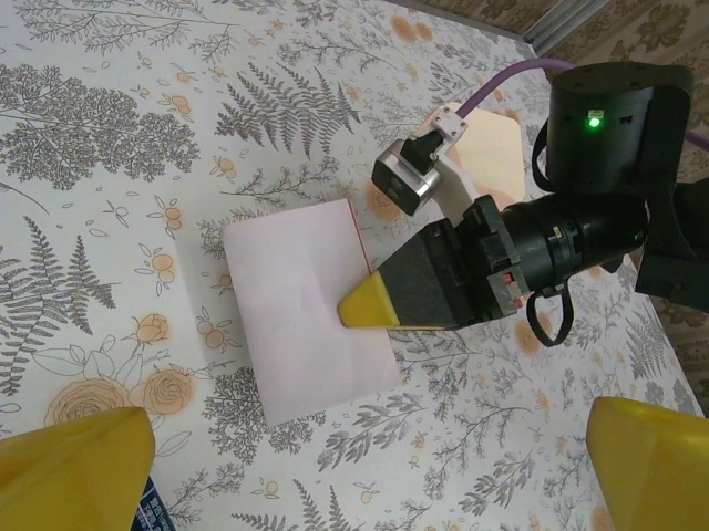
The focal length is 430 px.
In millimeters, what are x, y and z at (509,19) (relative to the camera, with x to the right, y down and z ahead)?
(260, -426, 737)

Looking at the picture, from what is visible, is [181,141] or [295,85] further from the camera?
[295,85]

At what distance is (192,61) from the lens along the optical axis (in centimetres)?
35.0

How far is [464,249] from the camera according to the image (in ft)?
0.84

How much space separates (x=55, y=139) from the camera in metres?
0.27

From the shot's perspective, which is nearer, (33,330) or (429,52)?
(33,330)

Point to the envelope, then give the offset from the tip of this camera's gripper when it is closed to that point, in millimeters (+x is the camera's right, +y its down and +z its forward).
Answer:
[487, 156], offset (162, -173, 452)

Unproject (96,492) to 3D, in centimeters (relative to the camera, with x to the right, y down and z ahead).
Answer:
(-4.7, 4.1, 7.7)

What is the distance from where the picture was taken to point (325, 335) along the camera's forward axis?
0.872ft

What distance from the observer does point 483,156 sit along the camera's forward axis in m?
0.54

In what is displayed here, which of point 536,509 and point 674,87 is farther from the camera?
point 536,509

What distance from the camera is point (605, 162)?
0.24m

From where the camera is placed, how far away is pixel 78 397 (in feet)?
0.77

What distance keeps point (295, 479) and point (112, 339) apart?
0.15 metres

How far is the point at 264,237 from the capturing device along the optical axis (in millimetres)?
268

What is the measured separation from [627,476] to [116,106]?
0.35 metres

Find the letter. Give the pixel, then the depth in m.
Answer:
(294, 305), 0.265 m

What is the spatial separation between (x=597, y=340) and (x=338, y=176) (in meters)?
0.40

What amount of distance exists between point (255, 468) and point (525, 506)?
262 mm
